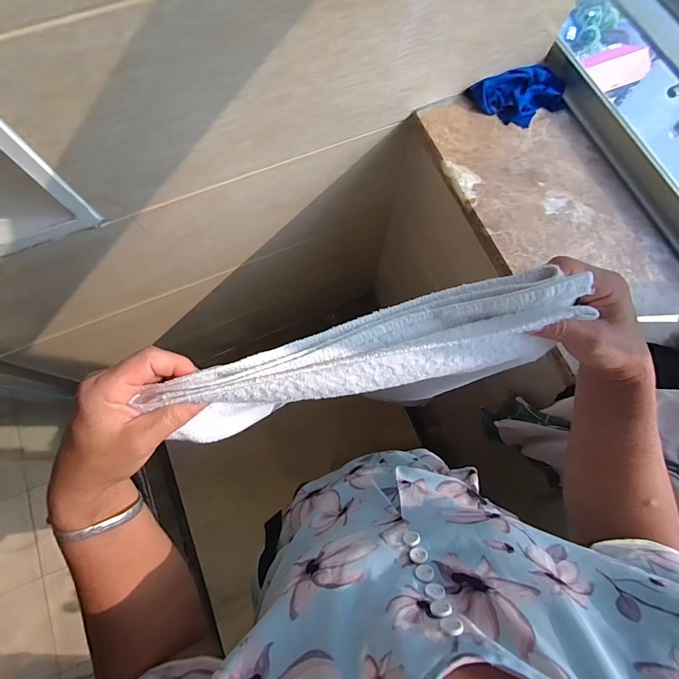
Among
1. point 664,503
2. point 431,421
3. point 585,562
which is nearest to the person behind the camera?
point 585,562

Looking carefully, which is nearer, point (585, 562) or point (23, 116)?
point (585, 562)

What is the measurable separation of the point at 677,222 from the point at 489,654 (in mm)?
809

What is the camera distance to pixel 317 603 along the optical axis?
0.816ft

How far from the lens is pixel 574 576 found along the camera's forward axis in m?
0.25

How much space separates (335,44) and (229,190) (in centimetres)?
34.8

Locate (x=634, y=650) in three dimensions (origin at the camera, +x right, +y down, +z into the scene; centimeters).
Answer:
(15.7, 16.5, 19.6)

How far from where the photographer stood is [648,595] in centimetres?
22.4

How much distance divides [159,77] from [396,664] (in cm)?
70.6

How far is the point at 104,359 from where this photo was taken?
1.47 metres

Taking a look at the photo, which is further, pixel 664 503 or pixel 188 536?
pixel 188 536

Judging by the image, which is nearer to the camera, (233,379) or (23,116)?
(233,379)

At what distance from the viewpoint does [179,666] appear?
30.5 centimetres

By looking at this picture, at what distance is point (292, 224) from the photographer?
140.1cm

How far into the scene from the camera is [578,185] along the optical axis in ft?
2.35

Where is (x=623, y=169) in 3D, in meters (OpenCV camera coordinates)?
(0.550, -0.330, 0.716)

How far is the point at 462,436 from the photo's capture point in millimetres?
1331

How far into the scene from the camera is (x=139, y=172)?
26.68 inches

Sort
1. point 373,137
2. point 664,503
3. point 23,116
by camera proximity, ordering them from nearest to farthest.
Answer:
point 664,503, point 23,116, point 373,137

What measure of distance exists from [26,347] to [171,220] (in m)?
0.87

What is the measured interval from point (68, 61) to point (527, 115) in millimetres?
791

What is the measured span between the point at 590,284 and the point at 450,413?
1154 mm

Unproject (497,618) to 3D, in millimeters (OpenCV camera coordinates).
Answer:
(93, 163, 216)
